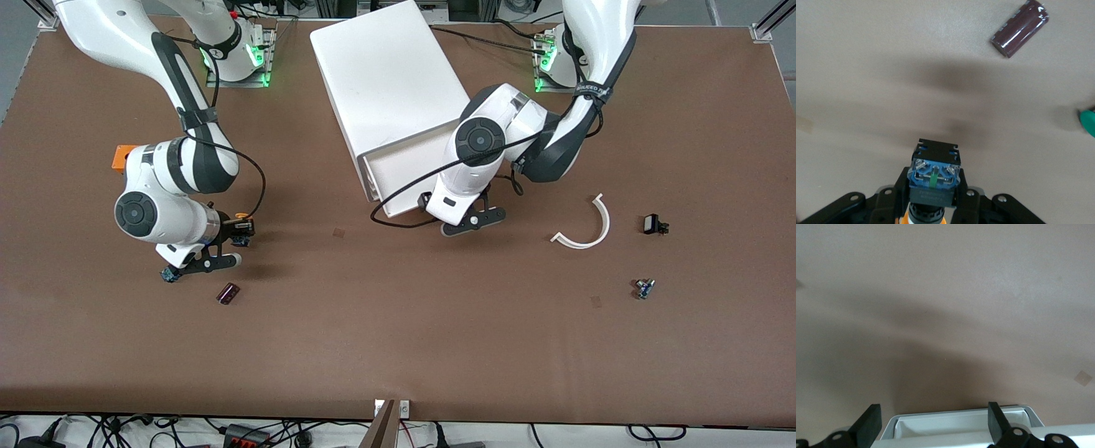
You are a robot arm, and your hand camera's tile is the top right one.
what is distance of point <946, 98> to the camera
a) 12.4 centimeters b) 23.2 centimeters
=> b)
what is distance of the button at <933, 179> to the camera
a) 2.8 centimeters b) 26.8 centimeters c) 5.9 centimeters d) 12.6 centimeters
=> d)
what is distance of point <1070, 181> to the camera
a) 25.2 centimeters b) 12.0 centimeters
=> a)
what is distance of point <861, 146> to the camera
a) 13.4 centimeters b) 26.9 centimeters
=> b)
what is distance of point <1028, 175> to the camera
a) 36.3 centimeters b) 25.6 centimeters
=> b)
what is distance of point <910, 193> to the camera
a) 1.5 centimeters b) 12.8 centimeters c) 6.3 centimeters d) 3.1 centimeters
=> b)
